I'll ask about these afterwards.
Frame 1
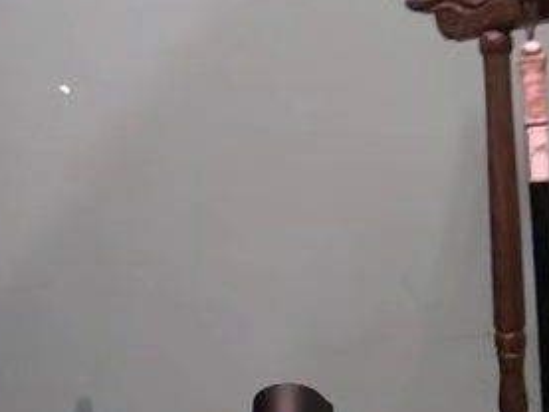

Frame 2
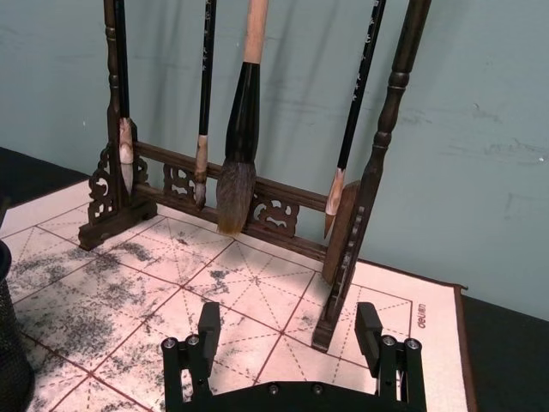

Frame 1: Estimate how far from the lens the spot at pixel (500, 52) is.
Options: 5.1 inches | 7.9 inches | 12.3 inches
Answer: 12.3 inches
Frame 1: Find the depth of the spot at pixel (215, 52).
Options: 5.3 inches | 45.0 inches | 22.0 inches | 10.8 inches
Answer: 22.0 inches
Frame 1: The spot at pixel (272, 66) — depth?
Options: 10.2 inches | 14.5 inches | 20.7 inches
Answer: 20.7 inches
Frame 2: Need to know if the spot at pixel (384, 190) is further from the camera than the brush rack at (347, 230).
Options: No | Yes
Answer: Yes
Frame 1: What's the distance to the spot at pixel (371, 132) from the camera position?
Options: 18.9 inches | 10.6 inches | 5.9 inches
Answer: 18.9 inches
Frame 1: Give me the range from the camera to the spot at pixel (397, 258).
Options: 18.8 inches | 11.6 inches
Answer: 18.8 inches
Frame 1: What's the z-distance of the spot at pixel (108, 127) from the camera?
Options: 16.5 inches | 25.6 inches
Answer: 25.6 inches
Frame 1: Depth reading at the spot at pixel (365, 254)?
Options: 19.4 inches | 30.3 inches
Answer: 19.4 inches
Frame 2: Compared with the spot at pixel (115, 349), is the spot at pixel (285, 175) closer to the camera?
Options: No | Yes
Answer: No
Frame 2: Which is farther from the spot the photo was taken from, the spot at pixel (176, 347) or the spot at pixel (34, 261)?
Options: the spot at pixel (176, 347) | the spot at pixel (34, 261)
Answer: the spot at pixel (34, 261)
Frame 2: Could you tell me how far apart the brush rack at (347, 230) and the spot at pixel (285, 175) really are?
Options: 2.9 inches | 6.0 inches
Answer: 6.0 inches
